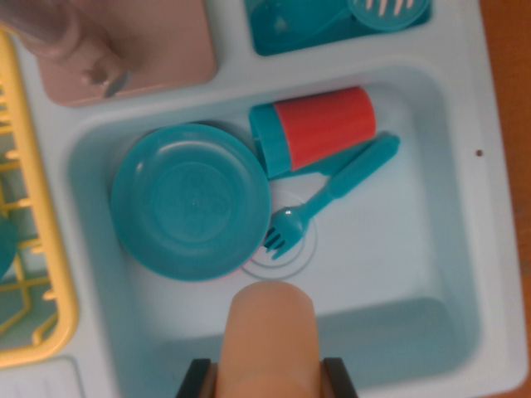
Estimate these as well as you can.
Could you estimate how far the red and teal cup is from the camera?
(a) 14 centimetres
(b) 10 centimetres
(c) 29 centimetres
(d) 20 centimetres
c
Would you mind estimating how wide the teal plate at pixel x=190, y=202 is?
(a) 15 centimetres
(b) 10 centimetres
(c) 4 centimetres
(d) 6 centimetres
b
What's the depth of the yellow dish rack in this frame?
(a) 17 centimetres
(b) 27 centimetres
b
